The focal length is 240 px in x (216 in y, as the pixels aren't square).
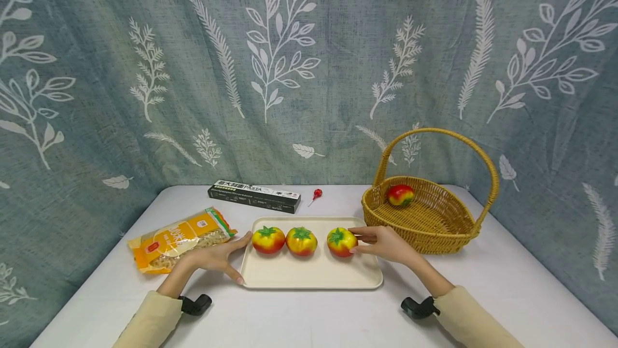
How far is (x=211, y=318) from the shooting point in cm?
44.1

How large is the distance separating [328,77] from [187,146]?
1.518 feet

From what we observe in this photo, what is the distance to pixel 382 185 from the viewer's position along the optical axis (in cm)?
68.4

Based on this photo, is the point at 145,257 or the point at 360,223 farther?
the point at 360,223

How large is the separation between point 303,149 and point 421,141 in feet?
1.19

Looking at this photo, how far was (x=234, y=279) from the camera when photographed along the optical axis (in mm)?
487

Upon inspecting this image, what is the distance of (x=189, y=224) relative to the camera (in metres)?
0.61

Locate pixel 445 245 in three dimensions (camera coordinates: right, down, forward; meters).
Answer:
(0.323, 0.179, 0.537)

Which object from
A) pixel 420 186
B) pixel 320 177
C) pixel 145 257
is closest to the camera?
pixel 145 257

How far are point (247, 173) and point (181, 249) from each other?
0.32 metres

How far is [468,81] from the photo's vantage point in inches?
23.52

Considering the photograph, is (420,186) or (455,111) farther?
(420,186)

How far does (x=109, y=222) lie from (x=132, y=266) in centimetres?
14.8

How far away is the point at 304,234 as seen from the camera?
1.770ft

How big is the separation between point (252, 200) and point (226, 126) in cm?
24.6

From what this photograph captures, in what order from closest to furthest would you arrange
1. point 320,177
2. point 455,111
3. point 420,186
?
point 455,111
point 420,186
point 320,177

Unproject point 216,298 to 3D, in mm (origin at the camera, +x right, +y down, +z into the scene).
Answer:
(-169, 275, 473)

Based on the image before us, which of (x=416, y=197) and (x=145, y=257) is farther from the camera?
(x=416, y=197)

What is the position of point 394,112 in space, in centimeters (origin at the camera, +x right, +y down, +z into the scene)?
(25.1, -18.4, 64.8)

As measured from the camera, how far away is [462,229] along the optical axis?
584mm

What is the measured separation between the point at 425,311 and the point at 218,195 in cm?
59.7

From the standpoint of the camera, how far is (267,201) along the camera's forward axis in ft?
2.29

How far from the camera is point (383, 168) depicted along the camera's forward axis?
0.65 meters
